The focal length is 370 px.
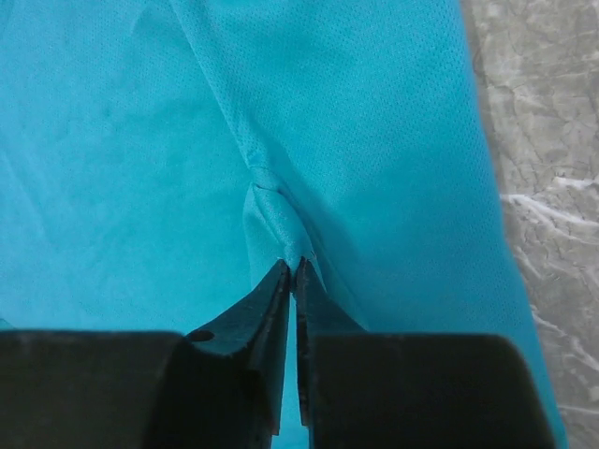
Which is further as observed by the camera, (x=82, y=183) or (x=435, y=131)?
(x=82, y=183)

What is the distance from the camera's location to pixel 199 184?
0.603ft

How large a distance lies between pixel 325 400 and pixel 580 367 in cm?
19.5

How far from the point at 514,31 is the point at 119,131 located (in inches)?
7.00

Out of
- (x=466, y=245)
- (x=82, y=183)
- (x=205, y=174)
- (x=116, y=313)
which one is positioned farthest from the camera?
(x=116, y=313)

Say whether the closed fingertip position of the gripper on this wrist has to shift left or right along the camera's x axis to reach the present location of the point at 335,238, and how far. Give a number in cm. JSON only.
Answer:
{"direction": "right", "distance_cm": 1.9}

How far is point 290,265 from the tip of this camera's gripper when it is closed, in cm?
1.2

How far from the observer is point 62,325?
0.241m

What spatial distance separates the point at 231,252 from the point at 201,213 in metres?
0.025

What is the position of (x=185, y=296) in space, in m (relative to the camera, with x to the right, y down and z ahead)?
(-0.070, 0.043, 0.213)

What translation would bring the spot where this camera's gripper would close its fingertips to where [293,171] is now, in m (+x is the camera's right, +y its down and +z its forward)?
(-0.001, -0.041, 0.017)

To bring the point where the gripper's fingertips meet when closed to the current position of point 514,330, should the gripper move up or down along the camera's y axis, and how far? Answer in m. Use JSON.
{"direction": "down", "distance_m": 0.031}

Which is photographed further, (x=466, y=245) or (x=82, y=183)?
(x=82, y=183)

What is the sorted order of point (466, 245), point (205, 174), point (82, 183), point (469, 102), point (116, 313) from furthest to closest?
point (116, 313) > point (82, 183) > point (205, 174) > point (466, 245) > point (469, 102)

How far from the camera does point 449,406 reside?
3.0cm

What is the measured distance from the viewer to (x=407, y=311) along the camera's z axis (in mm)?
174

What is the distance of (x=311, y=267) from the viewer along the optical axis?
0.134 metres

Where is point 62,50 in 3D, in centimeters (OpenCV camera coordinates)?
(-11.8, -8.3, 17.6)

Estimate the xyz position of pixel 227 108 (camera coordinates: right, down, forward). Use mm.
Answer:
(-35, -50, 162)

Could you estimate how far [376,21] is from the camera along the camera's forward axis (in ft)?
0.442

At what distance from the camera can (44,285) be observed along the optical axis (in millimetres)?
238

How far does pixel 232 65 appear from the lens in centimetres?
15.5

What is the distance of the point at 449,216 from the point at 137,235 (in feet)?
0.541

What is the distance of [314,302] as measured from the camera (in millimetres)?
97

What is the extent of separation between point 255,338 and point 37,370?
46 mm

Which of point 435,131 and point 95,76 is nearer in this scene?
point 435,131

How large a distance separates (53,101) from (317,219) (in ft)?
0.491
